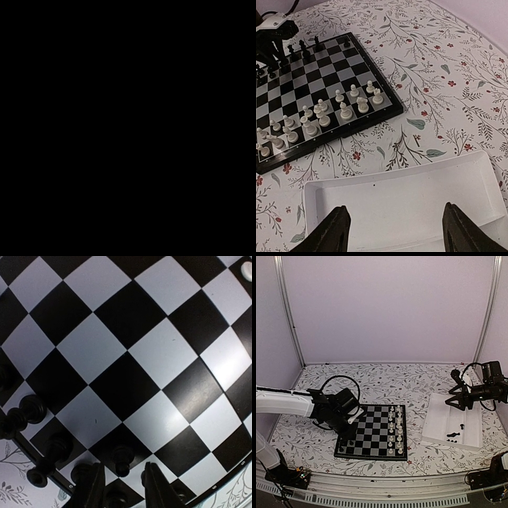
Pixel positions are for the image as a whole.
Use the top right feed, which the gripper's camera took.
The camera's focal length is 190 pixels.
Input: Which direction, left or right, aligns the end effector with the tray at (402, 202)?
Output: right
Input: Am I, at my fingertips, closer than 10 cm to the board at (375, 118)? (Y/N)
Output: N.
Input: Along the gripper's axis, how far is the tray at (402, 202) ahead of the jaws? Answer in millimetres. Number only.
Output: 108
